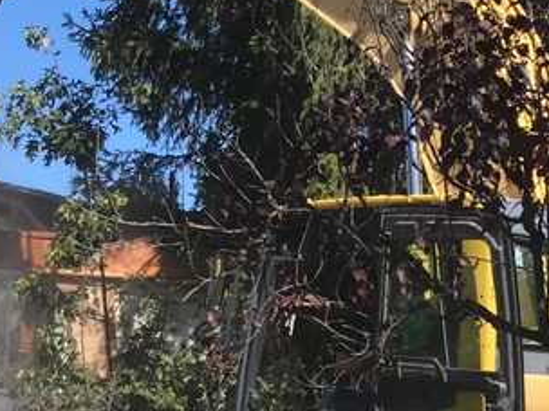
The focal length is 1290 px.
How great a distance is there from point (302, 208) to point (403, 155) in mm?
822

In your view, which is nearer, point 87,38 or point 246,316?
point 246,316

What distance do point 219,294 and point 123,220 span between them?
183 inches

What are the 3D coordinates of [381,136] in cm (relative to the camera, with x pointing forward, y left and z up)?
(380, -31, 20)

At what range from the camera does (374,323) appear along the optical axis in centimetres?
476

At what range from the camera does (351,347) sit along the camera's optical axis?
5.85 metres

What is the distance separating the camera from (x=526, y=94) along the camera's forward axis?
353 cm

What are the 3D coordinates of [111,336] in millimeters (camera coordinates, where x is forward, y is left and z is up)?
(10951, 1395, -1121)

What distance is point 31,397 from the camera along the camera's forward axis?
33.4 ft

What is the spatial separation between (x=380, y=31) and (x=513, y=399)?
220 cm

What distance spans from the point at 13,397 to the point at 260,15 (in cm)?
400

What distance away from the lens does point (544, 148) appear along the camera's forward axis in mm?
3517

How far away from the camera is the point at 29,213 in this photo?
14.3 meters

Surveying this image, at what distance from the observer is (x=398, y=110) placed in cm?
390

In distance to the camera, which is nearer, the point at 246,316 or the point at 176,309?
the point at 246,316

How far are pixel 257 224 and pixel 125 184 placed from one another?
7.30 m

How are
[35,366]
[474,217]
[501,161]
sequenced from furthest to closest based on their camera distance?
1. [35,366]
2. [474,217]
3. [501,161]

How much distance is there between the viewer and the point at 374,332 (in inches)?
186

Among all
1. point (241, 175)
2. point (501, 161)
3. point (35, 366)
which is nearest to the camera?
point (501, 161)

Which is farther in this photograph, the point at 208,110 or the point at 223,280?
the point at 208,110

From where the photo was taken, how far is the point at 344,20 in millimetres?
6851

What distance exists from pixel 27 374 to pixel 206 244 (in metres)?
1.83

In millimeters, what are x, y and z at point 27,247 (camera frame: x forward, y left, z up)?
(12856, 2482, -424)
